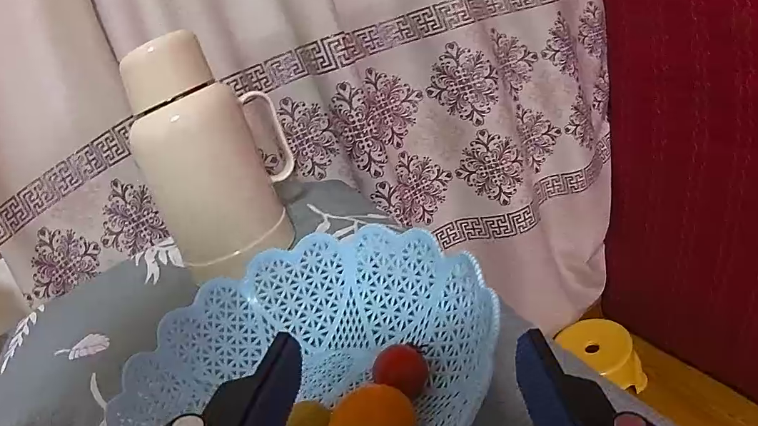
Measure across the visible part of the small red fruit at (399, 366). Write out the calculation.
Real span ~ 2.8 cm
Edges: (377, 356), (427, 380)
Apparent span = sqrt((427 - 377)**2 + (380 - 356)**2) = 55 px
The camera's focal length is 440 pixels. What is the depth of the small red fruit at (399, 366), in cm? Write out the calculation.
Depth = focal length * real span / apparent span = 440 * 2.8 / 55 = 22.4 cm
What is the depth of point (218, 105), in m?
0.368
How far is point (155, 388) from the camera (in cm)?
22.0
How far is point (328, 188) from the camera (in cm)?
56.1
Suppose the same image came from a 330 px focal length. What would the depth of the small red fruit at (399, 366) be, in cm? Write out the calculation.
Depth = focal length * real span / apparent span = 330 * 2.8 / 55 = 16.8 cm
